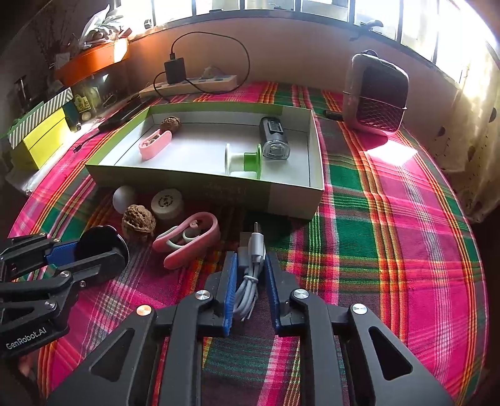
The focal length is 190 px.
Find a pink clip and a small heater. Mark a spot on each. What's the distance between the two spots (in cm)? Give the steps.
Pink clip: pixel (198, 233), depth ≈ 12.9 cm
Small heater: pixel (375, 93), depth ≈ 19.7 cm
Gap in the image plane ≈ 28.8 cm
Depth gap = 19.7 - 12.9 = 6.8 cm
Straight-line distance = √(gap in the image plane² + depth gap²) = √(28.8² + 6.8²) = 29.6 cm
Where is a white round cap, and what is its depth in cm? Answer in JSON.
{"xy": [167, 205], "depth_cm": 13.7}
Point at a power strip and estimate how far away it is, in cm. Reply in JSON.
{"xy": [219, 83], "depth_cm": 35.3}
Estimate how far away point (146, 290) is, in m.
0.113
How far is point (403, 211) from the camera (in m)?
0.155
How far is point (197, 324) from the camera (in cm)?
6.2
